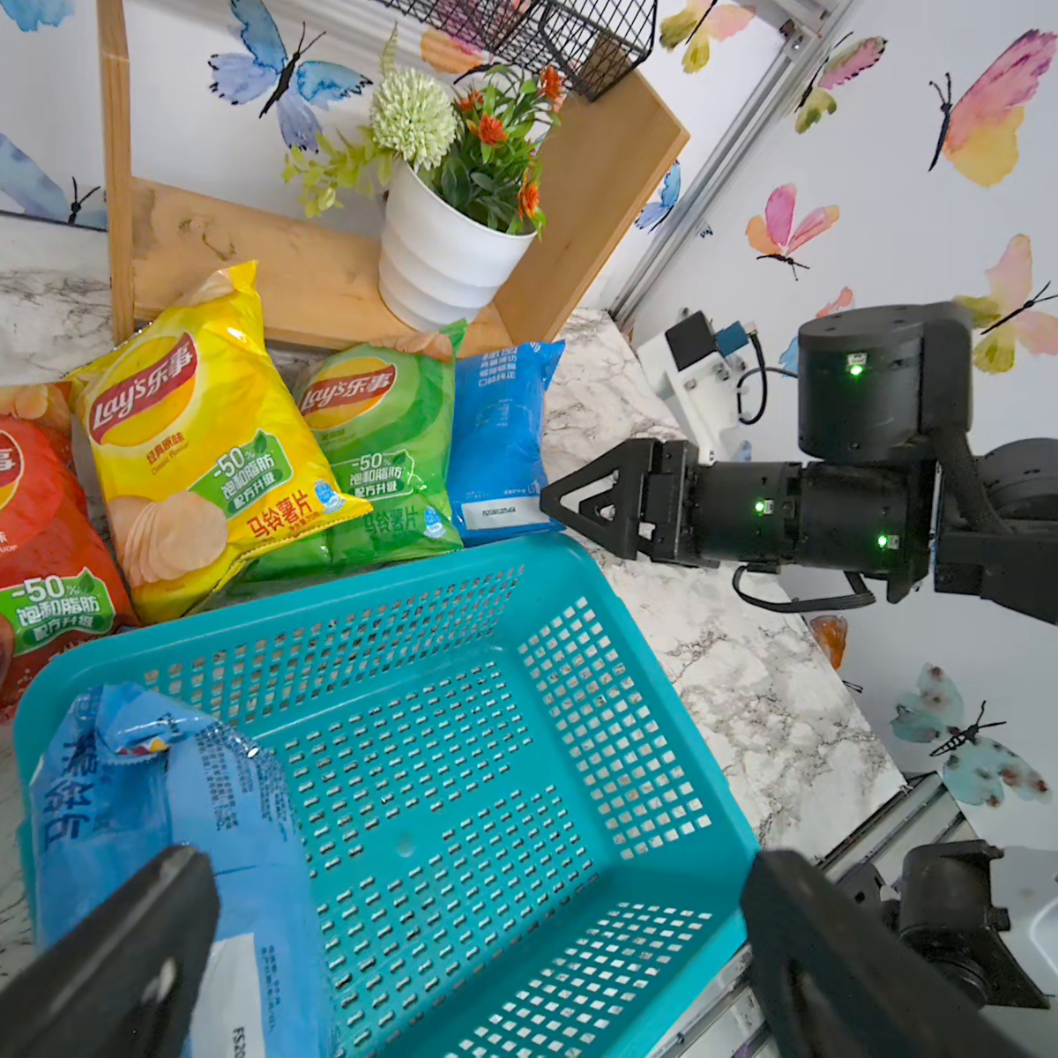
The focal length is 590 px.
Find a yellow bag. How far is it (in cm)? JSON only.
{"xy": [208, 457], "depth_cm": 34.5}
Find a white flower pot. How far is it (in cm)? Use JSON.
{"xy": [449, 262], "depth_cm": 47.7}
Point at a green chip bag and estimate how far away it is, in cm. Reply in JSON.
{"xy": [378, 394], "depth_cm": 42.7}
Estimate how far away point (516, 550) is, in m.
0.415
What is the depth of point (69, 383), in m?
0.397
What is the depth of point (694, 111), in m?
0.740
